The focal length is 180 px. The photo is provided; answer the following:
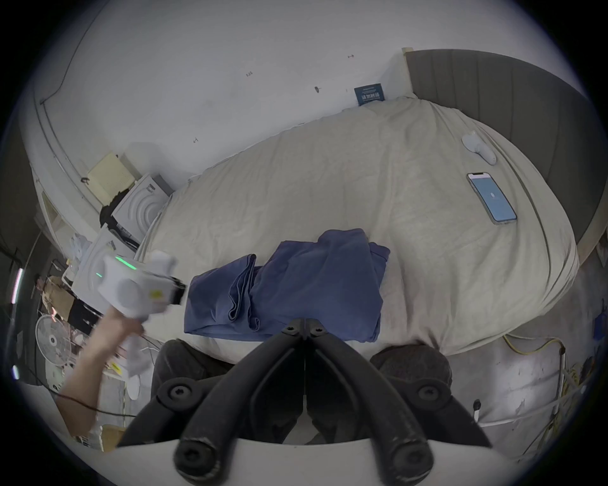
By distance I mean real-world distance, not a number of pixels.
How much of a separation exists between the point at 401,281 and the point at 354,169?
1.017 feet

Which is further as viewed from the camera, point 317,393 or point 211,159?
point 211,159

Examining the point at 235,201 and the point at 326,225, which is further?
the point at 235,201

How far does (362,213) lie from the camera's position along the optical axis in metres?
0.34

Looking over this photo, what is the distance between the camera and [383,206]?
0.32 meters

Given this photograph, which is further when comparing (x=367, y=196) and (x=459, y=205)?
(x=367, y=196)

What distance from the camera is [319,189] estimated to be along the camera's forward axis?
43.3cm

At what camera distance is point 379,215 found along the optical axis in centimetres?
31.7

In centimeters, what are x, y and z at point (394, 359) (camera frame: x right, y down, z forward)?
(11.6, 15.0, 18.2)

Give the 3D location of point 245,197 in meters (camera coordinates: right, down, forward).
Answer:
(-0.195, -0.153, 0.566)

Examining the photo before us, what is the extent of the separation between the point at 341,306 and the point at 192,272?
45.7 cm

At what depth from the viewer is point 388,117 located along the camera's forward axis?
21.32 inches

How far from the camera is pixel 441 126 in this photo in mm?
386

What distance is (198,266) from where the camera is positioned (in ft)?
1.50

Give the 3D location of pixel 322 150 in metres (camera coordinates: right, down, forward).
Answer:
(0.063, -0.315, 0.557)

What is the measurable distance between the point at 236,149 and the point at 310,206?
111.7 cm

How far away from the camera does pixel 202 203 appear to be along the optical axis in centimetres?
72.4

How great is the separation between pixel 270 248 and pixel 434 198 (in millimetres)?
353

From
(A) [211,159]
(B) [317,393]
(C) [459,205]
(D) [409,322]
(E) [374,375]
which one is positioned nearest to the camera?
(E) [374,375]

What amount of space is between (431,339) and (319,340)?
20.9cm

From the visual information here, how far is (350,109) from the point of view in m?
0.82

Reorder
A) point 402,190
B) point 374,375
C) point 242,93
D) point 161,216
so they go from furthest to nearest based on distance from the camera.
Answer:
point 161,216 > point 242,93 > point 402,190 > point 374,375

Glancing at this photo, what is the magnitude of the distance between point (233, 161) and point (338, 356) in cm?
114.1
